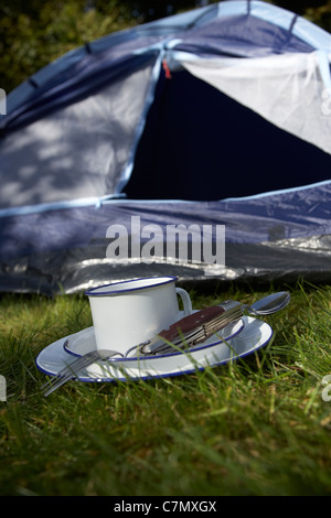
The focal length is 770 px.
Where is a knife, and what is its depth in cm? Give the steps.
Pixel: (193, 328)
Edge pixels: (139, 352), (242, 305)
Apparent size = √((242 − 139)² + (352 − 305)²) = 113 px
Actual size ≈ 11.5 cm
Depth = focal length × actual size ÷ apparent size = 770 × 11.5 ÷ 113 = 78.4 cm
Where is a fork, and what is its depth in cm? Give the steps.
Pixel: (76, 368)
Edge pixels: (41, 389), (117, 351)
Apparent size = √((117 − 41)² + (389 − 351)²) = 85 px
Actual size ≈ 8.5 cm
Depth = focal length × actual size ÷ apparent size = 770 × 8.5 ÷ 85 = 77.0 cm
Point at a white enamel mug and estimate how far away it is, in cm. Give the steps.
Pixel: (135, 311)
Edge pixels: (93, 324), (188, 293)
Apparent size = √((188 − 93)² + (324 − 293)²) = 100 px
Actual size ≈ 10.2 cm
Depth = focal length × actual size ÷ apparent size = 770 × 10.2 ÷ 100 = 78.5 cm
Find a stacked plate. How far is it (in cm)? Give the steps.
Pixel: (158, 363)
Edge pixels: (36, 365), (268, 341)
Apparent size = √((268 − 36)² + (365 − 341)²) = 233 px
Actual size ≈ 23.6 cm
Depth = focal length × actual size ÷ apparent size = 770 × 23.6 ÷ 233 = 78.0 cm
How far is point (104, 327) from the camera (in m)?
0.790
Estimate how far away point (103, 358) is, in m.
0.766
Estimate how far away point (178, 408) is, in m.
0.764
